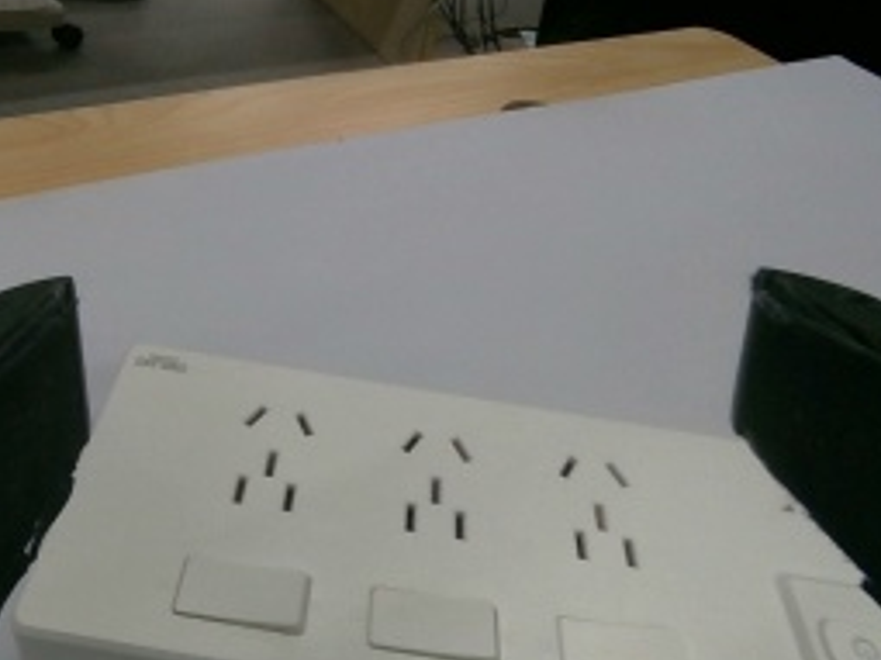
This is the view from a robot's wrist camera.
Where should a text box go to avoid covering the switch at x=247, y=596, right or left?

right

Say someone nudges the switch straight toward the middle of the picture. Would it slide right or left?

right

